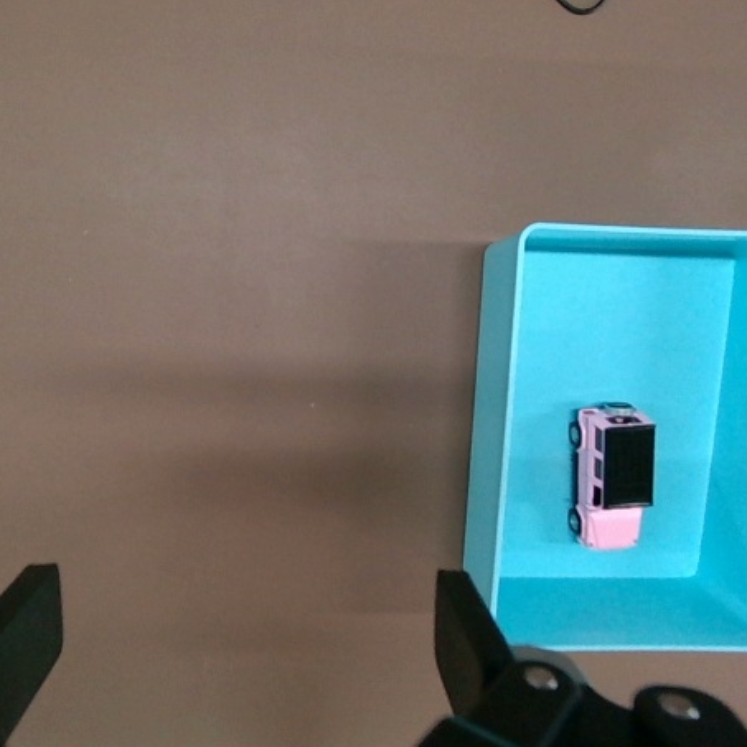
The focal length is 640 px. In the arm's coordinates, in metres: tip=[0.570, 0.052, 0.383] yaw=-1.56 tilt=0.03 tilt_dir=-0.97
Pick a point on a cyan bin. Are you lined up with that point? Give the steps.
Cyan bin: at (498, 434)
Where the gripper would land: (267, 379)
Error right in the picture ~ 0.174 m
Error up in the picture ~ -0.033 m
Picture right, in the arm's axes = (cos(yaw), sin(yaw)) = (cos(-1.56), sin(-1.56)) = (0.011, -1.000)
Picture up, in the arm's axes = (-sin(yaw), cos(yaw)) = (1.000, 0.011)
Move = error right * picture right + error up * picture up = 0.174 * (0.011, -1.000) + (-0.033) * (1.000, 0.011) = (-0.031, -0.174) m
New position = tip + move = (0.570, 0.052) + (-0.031, -0.174) = (0.539, -0.122) m
Length of the move = sqrt((-0.031)**2 + (-0.174)**2) = 0.177 m
Lined up (within 0.02 m)? 0.177 >= 0.02, so no
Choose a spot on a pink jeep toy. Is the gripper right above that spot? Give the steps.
Pink jeep toy: at (612, 477)
Where the gripper would land: (267, 379)
Error right in the picture ~ 0.281 m
Error up in the picture ~ -0.079 m
Picture right, in the arm's axes = (cos(yaw), sin(yaw)) = (cos(-1.56), sin(-1.56)) = (0.011, -1.000)
Picture up, in the arm's axes = (-sin(yaw), cos(yaw)) = (1.000, 0.011)
Move = error right * picture right + error up * picture up = 0.281 * (0.011, -1.000) + (-0.079) * (1.000, 0.011) = (-0.076, -0.282) m
New position = tip + move = (0.570, 0.052) + (-0.076, -0.282) = (0.494, -0.230) m
Length of the move = sqrt((-0.076)**2 + (-0.282)**2) = 0.292 m
Lined up (within 0.02 m)? 0.292 >= 0.02, so no
